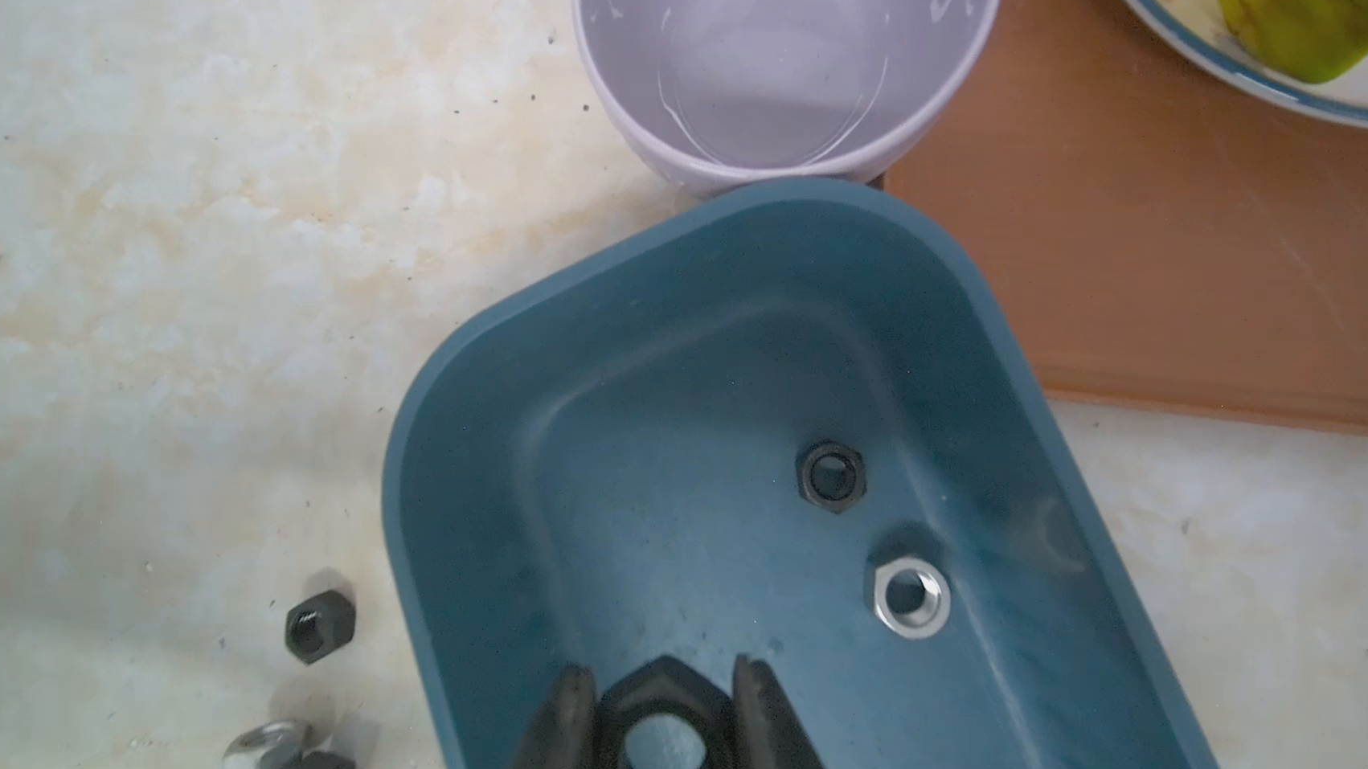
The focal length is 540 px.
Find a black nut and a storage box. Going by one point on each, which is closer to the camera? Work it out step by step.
Black nut: pixel (629, 696), depth: about 8.6 cm
Storage box: pixel (656, 537), depth: about 19.4 cm
Comparison: 8.6 < 19.4
Closer: black nut
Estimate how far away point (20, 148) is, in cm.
25.5
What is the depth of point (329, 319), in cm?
22.4
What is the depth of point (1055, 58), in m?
0.19
